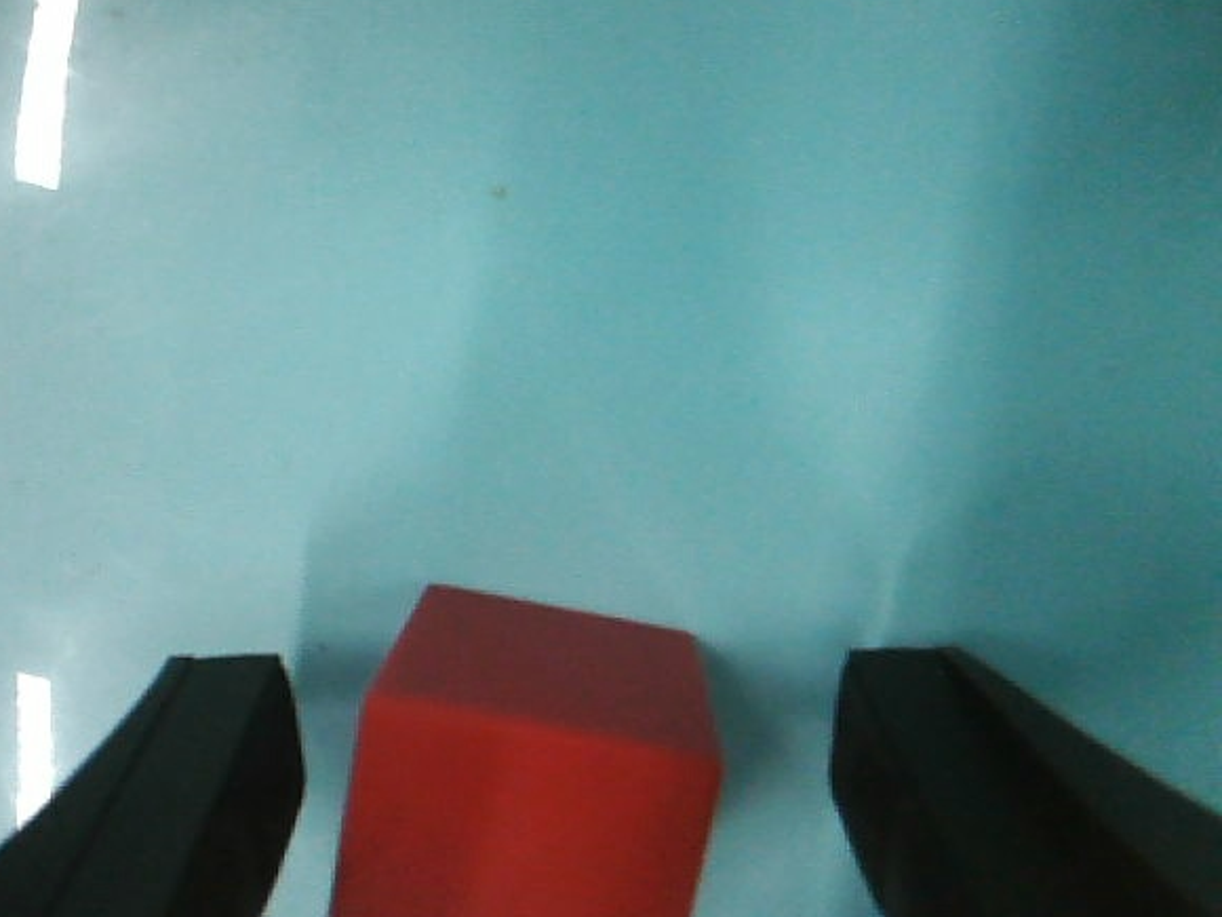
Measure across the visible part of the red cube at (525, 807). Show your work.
Real span ~ 3.5 cm
Opposite edges: (353, 779), (706, 837)
Span in the image = sqrt((706 - 353)**2 + (837 - 779)**2) = 358 px
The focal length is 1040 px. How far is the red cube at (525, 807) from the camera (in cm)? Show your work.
Distance = focal length * real span / span in the image = 1040 * 3.5 / 358 = 10.2 cm
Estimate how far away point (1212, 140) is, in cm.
12.7
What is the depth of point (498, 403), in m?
0.142
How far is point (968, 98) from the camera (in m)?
0.128
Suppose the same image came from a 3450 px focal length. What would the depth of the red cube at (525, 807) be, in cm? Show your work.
Distance = focal length * real span / span in the image = 3450 * 3.5 / 358 = 33.7 cm
